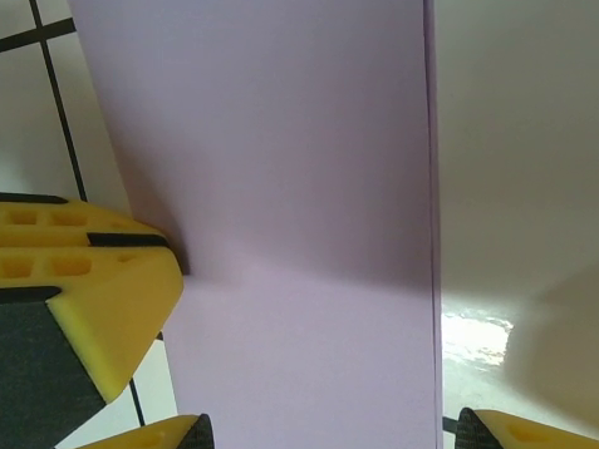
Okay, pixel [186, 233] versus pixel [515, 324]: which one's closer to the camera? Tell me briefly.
Closer: pixel [515, 324]

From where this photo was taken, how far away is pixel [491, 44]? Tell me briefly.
Close to 8 cm.

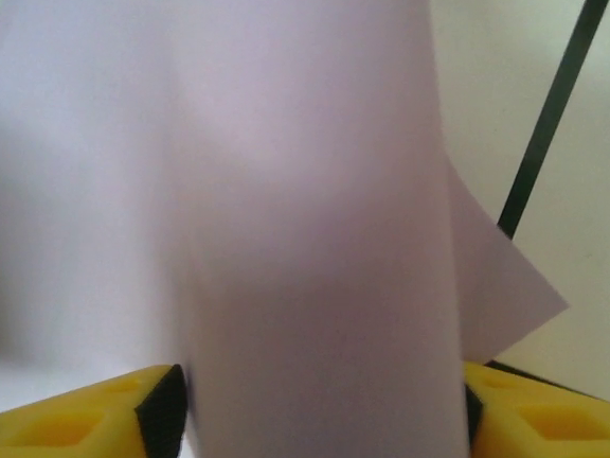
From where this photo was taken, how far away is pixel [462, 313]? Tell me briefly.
Close to 9 cm.

